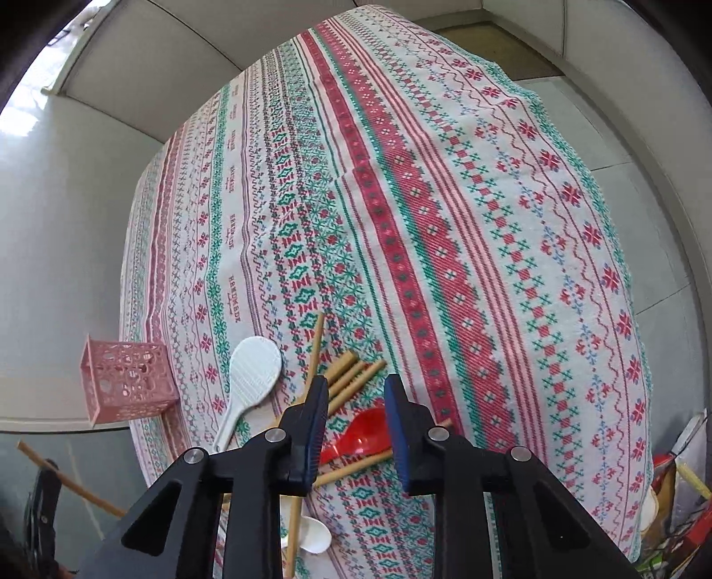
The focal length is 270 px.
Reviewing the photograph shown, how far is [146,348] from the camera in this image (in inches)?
9.13

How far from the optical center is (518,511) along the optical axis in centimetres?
4.8

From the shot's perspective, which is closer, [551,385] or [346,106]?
[551,385]

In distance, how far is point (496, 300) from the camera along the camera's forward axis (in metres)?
0.140

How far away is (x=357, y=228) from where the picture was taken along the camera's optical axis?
0.177 meters

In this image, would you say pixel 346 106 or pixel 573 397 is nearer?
pixel 573 397

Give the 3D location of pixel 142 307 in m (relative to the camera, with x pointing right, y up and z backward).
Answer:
(-0.307, 0.007, -0.303)

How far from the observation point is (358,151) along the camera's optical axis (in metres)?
0.188

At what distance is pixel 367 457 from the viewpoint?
0.158 m

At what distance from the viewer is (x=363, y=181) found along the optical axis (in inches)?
6.95

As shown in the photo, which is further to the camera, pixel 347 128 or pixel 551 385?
pixel 347 128

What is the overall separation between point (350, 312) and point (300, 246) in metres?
0.064

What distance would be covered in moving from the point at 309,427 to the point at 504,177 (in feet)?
0.574

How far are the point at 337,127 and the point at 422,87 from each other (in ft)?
0.282

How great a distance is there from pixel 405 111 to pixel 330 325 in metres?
0.180

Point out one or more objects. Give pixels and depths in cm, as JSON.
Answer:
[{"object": "paddle", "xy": [253, 370], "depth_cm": 19.0}, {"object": "white spoon", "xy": [314, 534], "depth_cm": 16.8}, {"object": "red spoon", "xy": [361, 434], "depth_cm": 16.0}]

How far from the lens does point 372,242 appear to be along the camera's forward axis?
0.563 feet

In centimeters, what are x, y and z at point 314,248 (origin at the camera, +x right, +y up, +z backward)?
(-3.1, 4.5, -18.9)
